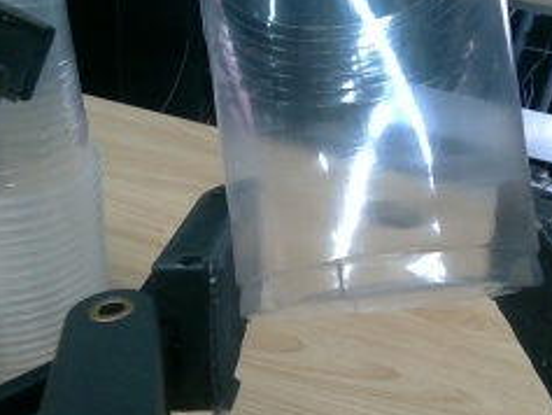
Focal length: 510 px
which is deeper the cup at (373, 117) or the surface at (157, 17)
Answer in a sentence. The farther one is the surface at (157, 17).
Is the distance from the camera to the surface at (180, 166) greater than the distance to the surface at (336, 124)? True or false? true
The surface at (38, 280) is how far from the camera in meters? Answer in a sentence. The camera is 0.202 metres from the surface at (38, 280).
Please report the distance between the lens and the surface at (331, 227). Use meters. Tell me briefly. Looks like 0.072 metres.
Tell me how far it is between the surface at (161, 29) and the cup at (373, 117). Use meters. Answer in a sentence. My estimate is 1.560 metres.
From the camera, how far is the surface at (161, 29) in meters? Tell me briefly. Looks like 1.506 metres.
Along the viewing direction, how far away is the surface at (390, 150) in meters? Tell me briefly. Roughly 0.072 metres.
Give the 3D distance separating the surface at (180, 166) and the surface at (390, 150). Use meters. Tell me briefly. roughly 0.372 metres
